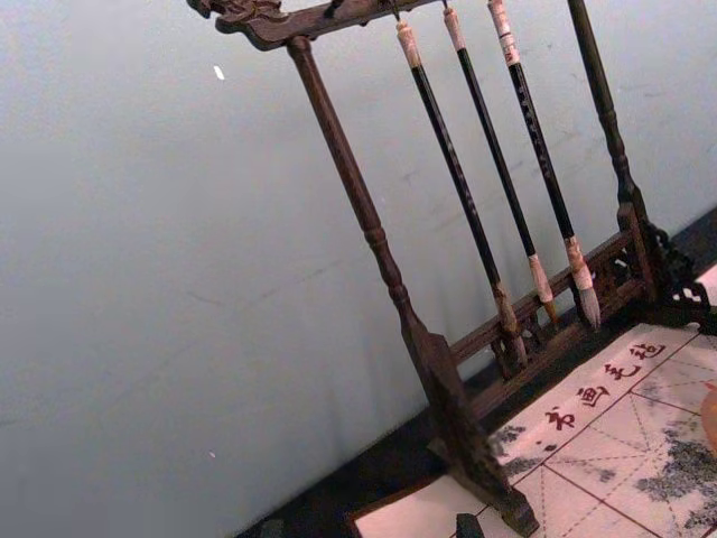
Would point (582, 341) be farther from the viewpoint than point (514, 79)?
[A] Yes [B] No
A
Where along the depth axis is point (431, 26), counting from the camera?
[A] 10.2cm [B] 73.9cm [C] 38.2cm [D] 19.7cm
C
Can you measure point (138, 228) to point (186, 30)?
[A] 60.8cm [B] 14.9cm [C] 7.4cm [D] 30.1cm
B
